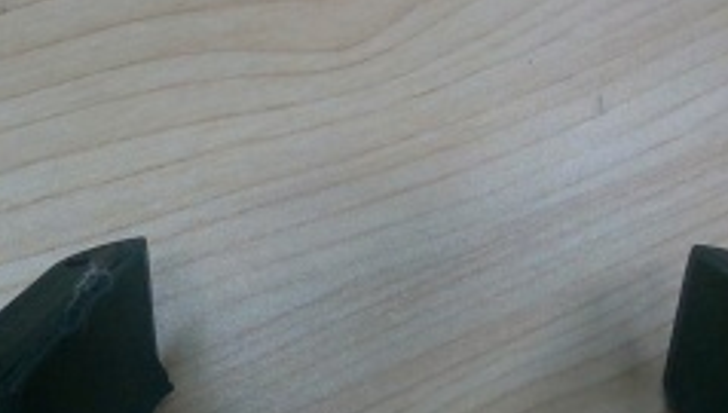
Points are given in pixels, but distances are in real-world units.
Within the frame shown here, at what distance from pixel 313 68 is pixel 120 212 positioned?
4.5cm

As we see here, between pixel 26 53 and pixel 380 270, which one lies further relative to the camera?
pixel 26 53

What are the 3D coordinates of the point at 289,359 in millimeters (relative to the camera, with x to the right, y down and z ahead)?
(-12, 24, 101)

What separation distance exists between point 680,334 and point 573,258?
0.072ft

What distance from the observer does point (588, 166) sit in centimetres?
12.0

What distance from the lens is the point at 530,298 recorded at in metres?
0.11

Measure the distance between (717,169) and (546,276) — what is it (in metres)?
0.04

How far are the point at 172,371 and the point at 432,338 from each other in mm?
40

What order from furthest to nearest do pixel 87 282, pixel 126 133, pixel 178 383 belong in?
pixel 126 133 → pixel 178 383 → pixel 87 282

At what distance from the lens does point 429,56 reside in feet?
0.43

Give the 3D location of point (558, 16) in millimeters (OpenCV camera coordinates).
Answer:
(40, -38, 139)

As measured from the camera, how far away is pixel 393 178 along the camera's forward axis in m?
0.12

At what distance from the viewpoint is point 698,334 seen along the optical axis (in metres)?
0.08

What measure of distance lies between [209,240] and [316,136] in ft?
0.09

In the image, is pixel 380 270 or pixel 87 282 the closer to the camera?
pixel 87 282

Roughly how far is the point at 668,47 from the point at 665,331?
61 millimetres

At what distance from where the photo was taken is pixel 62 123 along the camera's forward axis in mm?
122

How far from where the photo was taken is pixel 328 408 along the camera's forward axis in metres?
0.10

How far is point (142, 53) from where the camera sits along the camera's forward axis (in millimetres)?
131

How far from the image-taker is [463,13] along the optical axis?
13.9 centimetres

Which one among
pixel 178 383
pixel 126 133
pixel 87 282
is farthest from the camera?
pixel 126 133

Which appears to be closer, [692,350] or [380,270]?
[692,350]

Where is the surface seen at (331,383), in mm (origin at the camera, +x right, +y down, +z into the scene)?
(-5, 27, 99)
